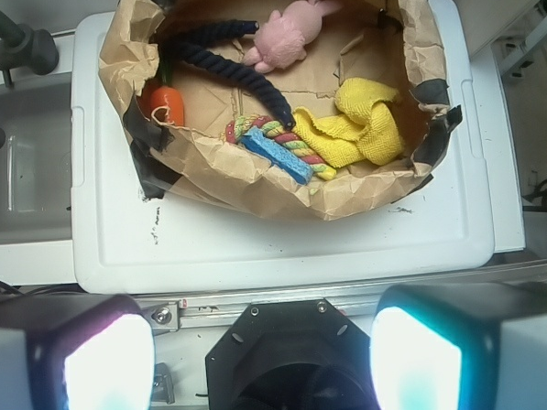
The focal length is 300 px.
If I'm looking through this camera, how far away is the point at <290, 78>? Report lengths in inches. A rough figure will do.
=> Approximately 13 inches
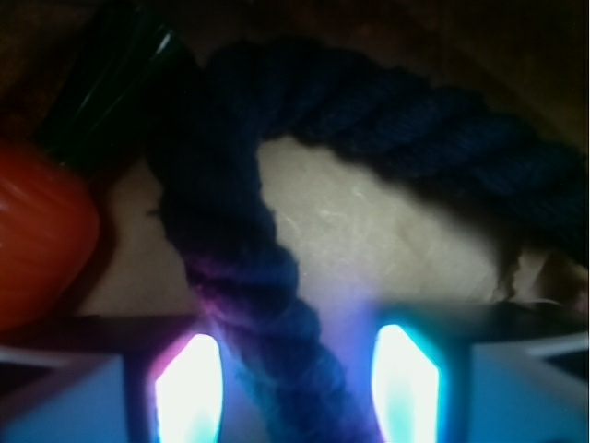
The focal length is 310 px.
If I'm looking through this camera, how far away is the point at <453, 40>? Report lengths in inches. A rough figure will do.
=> Approximately 3 inches
